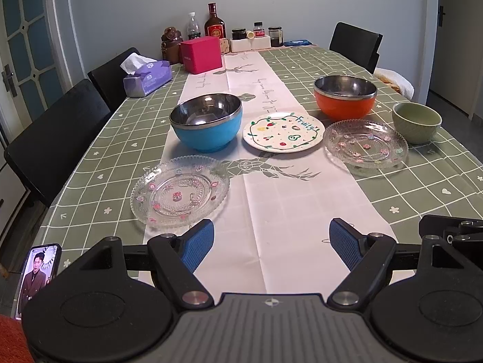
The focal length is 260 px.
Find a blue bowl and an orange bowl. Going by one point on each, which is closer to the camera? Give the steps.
Blue bowl: pixel (207, 127), depth ≈ 37.5 cm
Orange bowl: pixel (345, 100), depth ≈ 43.2 cm
Compare the depths: 37.5 < 43.2
Closer to the camera: blue bowl
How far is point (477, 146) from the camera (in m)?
1.64
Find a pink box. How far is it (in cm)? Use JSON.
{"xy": [201, 54], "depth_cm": 82.7}
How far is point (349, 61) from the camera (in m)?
0.89
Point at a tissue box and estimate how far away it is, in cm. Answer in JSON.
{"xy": [147, 79], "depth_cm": 71.1}
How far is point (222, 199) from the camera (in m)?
0.33
